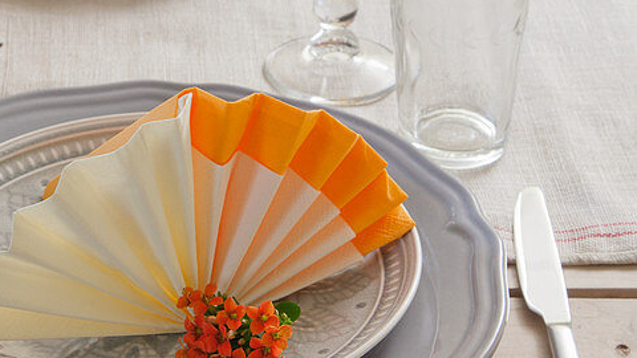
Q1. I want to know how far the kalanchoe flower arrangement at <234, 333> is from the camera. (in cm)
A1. Estimated at 77cm.

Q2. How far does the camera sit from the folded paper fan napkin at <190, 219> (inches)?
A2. It's roughly 31in from the lens.

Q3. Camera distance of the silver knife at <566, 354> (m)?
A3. The camera is 0.80m from the silver knife at <566, 354>.

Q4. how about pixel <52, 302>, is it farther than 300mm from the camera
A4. Yes.

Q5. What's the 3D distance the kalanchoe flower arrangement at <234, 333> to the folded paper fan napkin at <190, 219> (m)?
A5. ~0.05m

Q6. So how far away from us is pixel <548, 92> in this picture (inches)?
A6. That's 39in.

